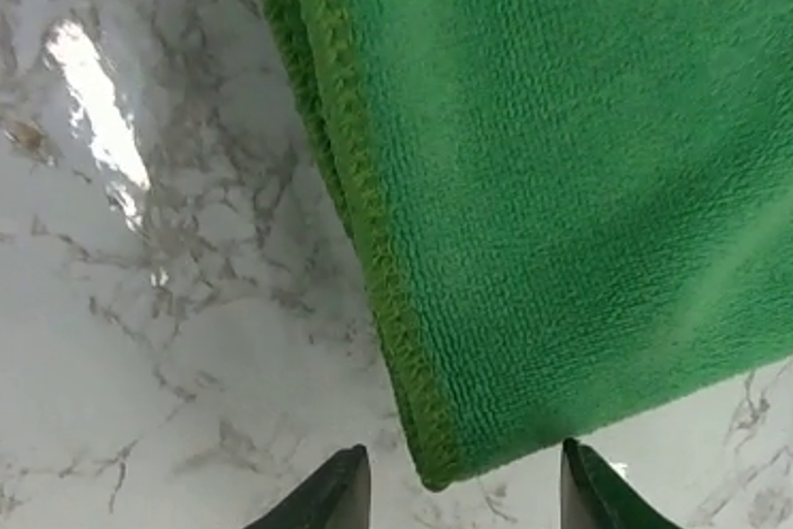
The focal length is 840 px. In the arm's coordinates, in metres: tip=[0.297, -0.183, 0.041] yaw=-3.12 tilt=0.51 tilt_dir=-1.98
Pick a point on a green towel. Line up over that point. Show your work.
Green towel: pixel (664, 116)
Where the gripper would land: (461, 467)
Error right in the image ≈ 0.033 m
Error up in the image ≈ 0.059 m
Image right, in the arm's axes = (cos(yaw), sin(yaw)) = (cos(-3.12), sin(-3.12)) = (-1.000, -0.022)
Image up, in the arm's axes = (-sin(yaw), cos(yaw)) = (0.022, -1.000)
Move = error right · image right + error up · image up = 0.033 · (-1.000, -0.022) + 0.059 · (0.022, -1.000) = (-0.032, -0.060) m
New position = tip + move = (0.297, -0.183) + (-0.032, -0.060) = (0.265, -0.243) m
Distance to move = √((-0.032)² + (-0.060)²) = 0.068 m
Already lined up (within 0.02 m)? 0.068 ≥ 0.02, so no
